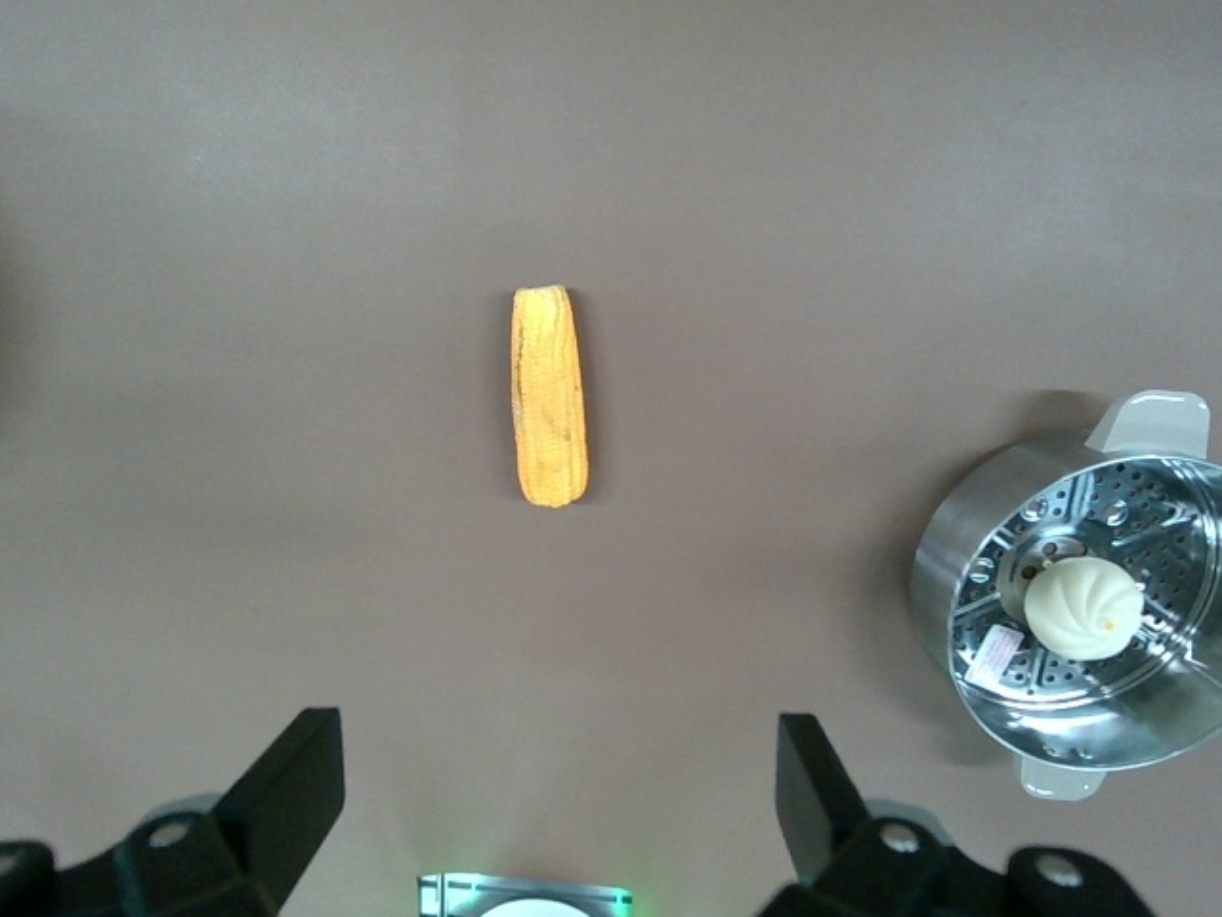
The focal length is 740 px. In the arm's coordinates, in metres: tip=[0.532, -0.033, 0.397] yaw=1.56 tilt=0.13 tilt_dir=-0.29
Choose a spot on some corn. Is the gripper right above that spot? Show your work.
Corn: pixel (548, 402)
Going straight down, the gripper lands at: (615, 412)
Gap right in the image ~ -0.043 m
Gap up in the image ~ 0.017 m
Image right, in the arm's axes = (cos(yaw), sin(yaw)) = (cos(1.56), sin(1.56)) = (0.011, 1.000)
Image up, in the arm's axes = (-sin(yaw), cos(yaw)) = (-1.000, 0.011)
Move = gap right * image right + gap up * image up = -0.043 * (0.011, 1.000) + 0.017 * (-1.000, 0.011) = (-0.017, -0.043) m
New position = tip + move = (0.532, -0.033) + (-0.017, -0.043) = (0.515, -0.076) m
Distance to move = sqrt((-0.017)**2 + (-0.043)**2) = 0.046 m
Lined up (within 0.02 m)? 0.046 >= 0.02, so no
